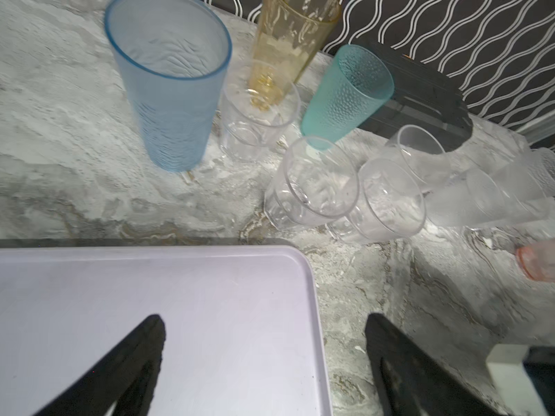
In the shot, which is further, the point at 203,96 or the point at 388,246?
the point at 388,246

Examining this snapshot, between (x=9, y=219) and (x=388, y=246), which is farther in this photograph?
(x=388, y=246)

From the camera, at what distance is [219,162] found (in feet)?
0.95

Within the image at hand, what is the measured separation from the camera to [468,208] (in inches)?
12.96

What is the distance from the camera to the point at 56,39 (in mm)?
259

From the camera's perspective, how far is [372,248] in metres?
0.33

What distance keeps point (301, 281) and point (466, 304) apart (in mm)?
265

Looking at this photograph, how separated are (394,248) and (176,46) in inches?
13.86

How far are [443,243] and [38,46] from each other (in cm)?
60.4

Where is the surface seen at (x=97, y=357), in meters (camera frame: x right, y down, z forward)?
(-0.147, 0.115, 0.190)

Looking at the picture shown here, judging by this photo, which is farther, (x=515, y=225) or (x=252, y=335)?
(x=515, y=225)

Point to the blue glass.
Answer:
(173, 108)

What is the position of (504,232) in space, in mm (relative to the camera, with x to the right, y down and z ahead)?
(424, 42, 459)

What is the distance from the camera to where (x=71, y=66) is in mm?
256

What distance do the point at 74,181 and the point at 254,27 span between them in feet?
1.22

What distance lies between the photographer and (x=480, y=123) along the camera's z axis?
1.913 ft

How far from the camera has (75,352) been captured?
185 mm

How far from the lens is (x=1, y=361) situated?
0.17m
